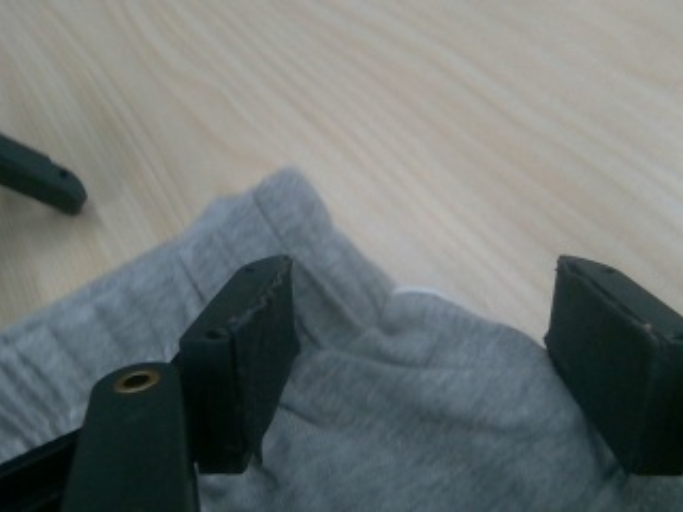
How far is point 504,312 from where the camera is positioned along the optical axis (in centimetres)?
15.4

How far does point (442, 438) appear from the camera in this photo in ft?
0.381

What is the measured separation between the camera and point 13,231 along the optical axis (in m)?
0.216

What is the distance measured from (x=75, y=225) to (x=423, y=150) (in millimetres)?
153

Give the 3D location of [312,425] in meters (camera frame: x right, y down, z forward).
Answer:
(-0.008, 0.047, 0.130)

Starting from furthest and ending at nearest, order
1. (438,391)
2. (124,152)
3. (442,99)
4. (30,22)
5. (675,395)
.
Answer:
(30,22), (124,152), (442,99), (438,391), (675,395)

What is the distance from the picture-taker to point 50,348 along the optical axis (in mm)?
170

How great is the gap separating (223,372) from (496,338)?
0.089 m

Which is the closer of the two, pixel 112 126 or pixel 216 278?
pixel 216 278

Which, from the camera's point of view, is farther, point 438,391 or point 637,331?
point 438,391

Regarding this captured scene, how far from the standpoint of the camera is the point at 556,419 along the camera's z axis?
0.106m

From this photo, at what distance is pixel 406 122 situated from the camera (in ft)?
0.663

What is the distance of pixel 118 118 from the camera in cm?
24.0

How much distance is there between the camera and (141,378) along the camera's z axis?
2.72 inches

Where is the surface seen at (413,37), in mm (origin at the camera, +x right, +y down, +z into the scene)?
(36, -109, 228)

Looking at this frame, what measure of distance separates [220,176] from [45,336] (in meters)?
0.089

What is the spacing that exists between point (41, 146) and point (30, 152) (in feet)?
0.195

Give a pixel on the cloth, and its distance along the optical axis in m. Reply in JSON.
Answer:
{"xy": [408, 425], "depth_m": 0.122}
